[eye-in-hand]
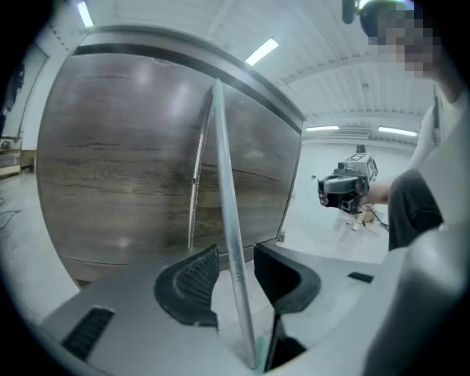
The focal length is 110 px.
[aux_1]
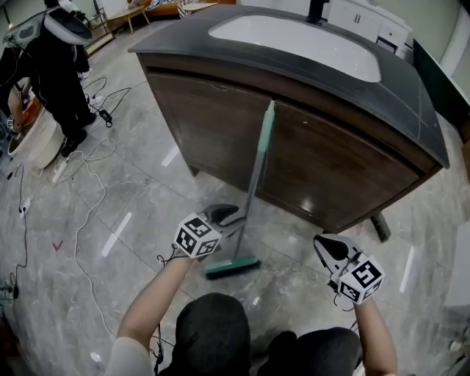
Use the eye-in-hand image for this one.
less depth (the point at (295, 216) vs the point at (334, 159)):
the point at (295, 216)
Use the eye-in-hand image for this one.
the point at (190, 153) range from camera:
20.5 cm
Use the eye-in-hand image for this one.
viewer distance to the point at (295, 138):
37.9 cm
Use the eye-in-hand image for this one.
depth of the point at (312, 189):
424.9 cm
